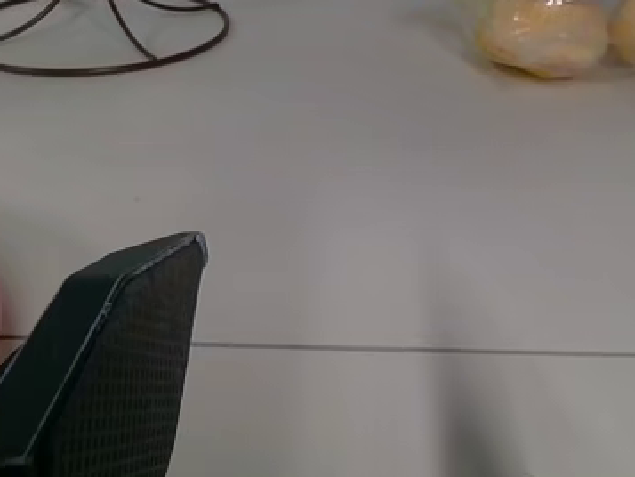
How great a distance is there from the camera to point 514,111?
373 millimetres

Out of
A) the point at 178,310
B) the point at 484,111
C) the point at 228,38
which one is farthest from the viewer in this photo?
the point at 228,38

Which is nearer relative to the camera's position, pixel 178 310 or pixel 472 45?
pixel 178 310

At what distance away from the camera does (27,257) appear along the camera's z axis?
24.1cm

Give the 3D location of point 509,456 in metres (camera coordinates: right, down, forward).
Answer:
(0.049, 0.055, 0.178)

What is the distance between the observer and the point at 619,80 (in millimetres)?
411

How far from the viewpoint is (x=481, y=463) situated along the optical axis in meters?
0.176

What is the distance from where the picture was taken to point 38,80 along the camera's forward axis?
1.272 ft

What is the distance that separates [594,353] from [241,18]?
36.4 cm

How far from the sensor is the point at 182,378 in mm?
93

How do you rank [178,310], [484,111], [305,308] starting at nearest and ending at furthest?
[178,310] < [305,308] < [484,111]

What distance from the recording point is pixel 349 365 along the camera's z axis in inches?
8.03

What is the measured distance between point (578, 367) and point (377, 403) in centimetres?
6.2

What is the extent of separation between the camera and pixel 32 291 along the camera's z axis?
22.4cm

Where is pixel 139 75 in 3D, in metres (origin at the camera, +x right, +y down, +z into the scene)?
(-0.101, -0.093, 0.400)

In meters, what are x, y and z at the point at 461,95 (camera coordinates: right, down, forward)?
(0.080, -0.080, 0.388)

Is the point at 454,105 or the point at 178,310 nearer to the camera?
the point at 178,310

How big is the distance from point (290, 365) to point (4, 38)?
1.126 feet

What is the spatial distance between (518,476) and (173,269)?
0.395ft

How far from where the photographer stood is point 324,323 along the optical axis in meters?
0.220

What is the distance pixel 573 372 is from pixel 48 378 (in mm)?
173

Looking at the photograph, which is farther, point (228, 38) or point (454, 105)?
point (228, 38)

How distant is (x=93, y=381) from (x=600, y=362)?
17.7cm
